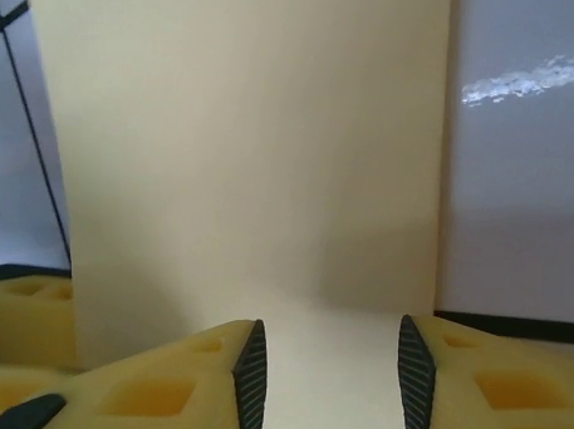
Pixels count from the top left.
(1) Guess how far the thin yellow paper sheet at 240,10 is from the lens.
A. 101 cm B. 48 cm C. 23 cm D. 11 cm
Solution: D
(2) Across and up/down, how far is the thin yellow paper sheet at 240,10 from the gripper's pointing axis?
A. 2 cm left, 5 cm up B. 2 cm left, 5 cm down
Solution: A
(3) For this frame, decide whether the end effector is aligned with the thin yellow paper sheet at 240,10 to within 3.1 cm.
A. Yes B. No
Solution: B
